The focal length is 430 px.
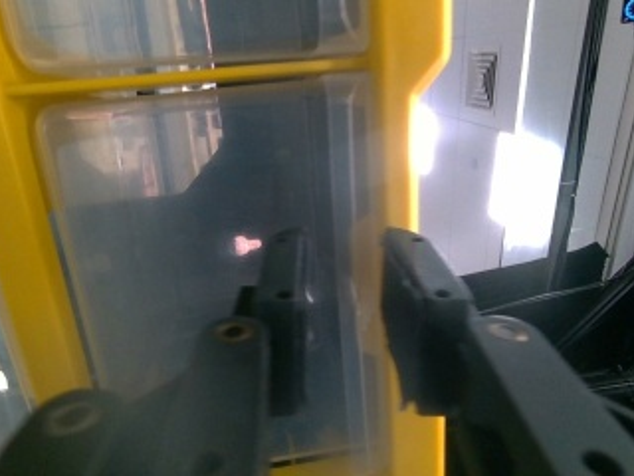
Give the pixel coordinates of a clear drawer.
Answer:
[209,246]

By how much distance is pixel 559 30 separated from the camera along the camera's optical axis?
84.68 inches

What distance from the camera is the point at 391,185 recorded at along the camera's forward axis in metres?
0.086

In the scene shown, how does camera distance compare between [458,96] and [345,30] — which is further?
[458,96]

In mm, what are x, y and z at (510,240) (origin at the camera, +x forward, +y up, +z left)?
(2423, -17, -1079)

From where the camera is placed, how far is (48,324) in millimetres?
88

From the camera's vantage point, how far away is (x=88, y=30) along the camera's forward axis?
0.319 ft

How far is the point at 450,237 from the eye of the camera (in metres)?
2.944

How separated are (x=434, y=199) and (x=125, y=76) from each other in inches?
123.51

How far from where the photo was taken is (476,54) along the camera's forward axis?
269.1 cm

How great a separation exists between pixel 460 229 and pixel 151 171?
114.91 inches

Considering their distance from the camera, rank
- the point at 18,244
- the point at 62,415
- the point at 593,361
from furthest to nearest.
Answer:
the point at 593,361 > the point at 18,244 > the point at 62,415

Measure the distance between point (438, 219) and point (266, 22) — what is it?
310.9 centimetres

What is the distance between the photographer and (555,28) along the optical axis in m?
2.174

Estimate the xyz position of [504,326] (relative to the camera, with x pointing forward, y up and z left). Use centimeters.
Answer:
(7.2, -1.5, -3.1)

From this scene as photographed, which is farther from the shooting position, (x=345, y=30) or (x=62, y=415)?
(x=345, y=30)

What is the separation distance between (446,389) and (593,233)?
230.2 centimetres

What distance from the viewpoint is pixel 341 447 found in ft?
0.383
